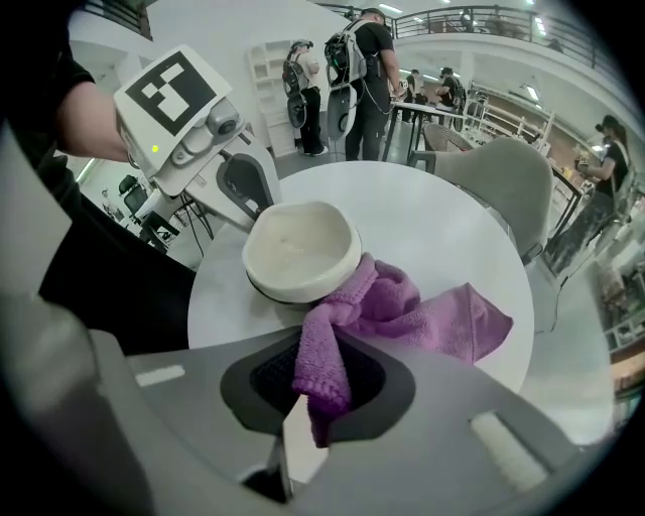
Is pixel (312, 338) nearer than 16 centimetres to the camera or not? yes
Please report the distance between the lens and pixel (402, 146). Around 199.3 centimetres.
Find how much deeper pixel (315, 141) is than pixel (461, 225) in this image. I'd say 192.4 centimetres.
